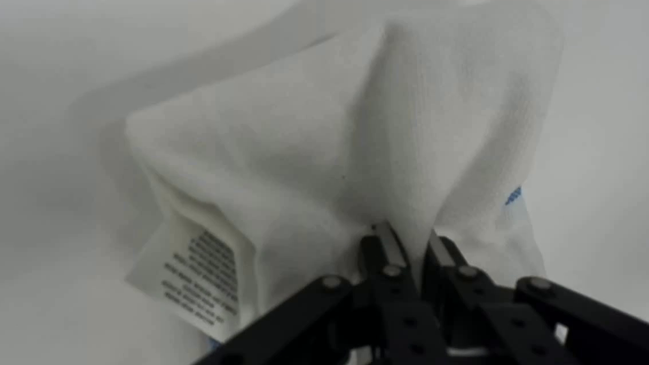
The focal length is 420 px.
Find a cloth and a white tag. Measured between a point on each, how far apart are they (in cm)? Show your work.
Cloth: at (377, 129), depth ≈ 15.5 cm
White tag: at (184, 271), depth ≈ 16.1 cm
Difference across the image ≈ 9.1 cm
Depth difference = 16.1 − 15.5 = 0.6 cm
Straight-line distance = √(difference across the image² + depth difference²) = √(9.1² + 0.6²) = 9.1 cm
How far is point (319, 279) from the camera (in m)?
0.12
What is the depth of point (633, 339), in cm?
10.1
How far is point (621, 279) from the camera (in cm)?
24.4
